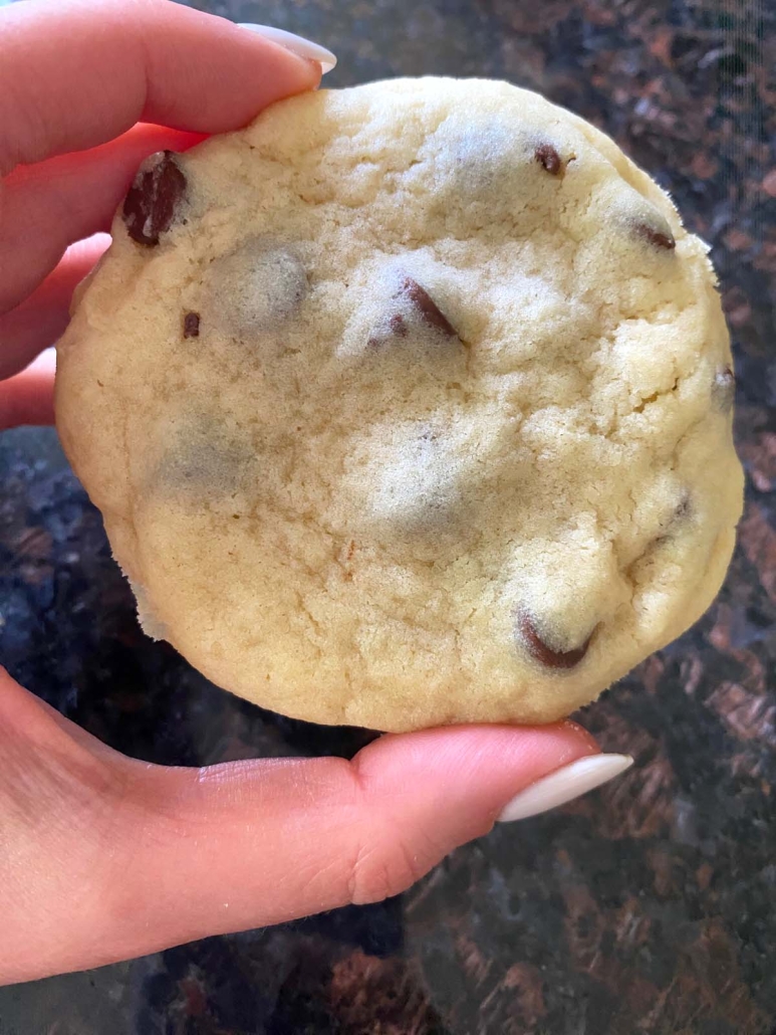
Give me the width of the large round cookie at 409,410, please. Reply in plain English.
I'd put it at 85 millimetres.

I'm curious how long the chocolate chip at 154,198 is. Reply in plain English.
Maybe 12 millimetres.

